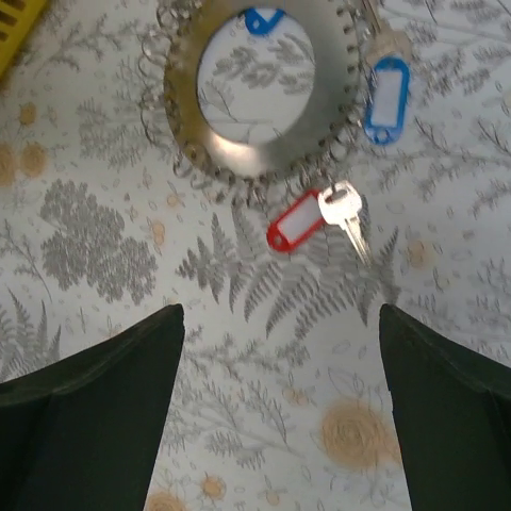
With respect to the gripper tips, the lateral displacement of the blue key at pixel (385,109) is 0.060 m right.
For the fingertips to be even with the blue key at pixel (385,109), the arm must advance 0.141 m.
